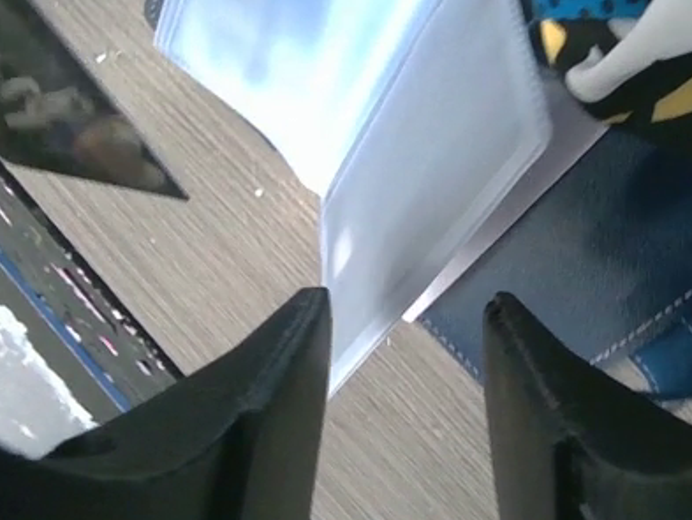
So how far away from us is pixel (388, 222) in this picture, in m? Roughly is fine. 0.15 m
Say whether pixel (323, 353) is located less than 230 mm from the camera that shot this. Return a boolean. true
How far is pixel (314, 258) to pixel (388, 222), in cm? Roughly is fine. 8 cm
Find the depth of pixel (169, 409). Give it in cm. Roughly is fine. 9 cm
